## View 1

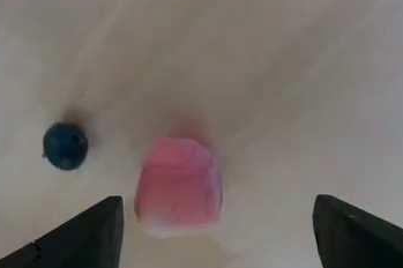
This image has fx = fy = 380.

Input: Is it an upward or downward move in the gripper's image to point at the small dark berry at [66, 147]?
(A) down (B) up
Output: (B) up
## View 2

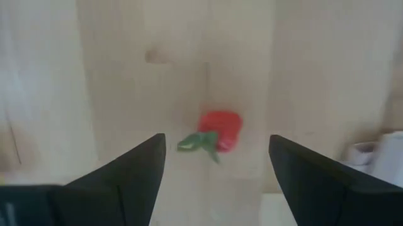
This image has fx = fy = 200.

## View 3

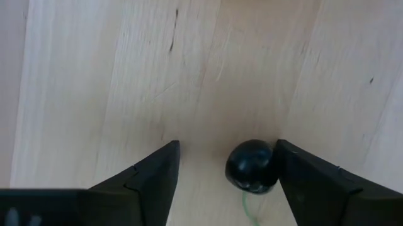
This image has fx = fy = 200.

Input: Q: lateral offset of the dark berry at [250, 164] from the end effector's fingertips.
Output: Right by 1.1cm.
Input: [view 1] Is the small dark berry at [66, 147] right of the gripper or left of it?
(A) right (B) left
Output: (B) left
